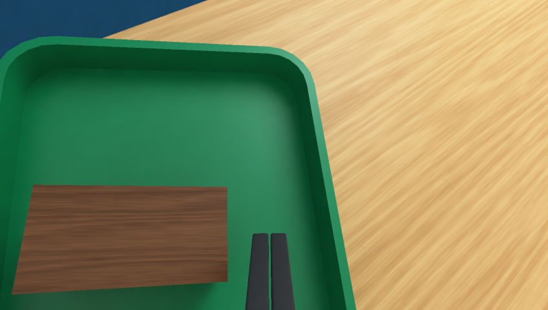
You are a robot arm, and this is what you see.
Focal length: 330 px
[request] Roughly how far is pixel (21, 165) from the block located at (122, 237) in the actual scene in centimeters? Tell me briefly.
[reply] It comes to 9.9 cm.
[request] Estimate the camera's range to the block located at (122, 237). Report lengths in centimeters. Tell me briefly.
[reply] 13.8 cm or so.
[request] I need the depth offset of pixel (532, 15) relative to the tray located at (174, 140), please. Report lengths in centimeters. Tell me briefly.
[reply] That's about 14.6 cm.
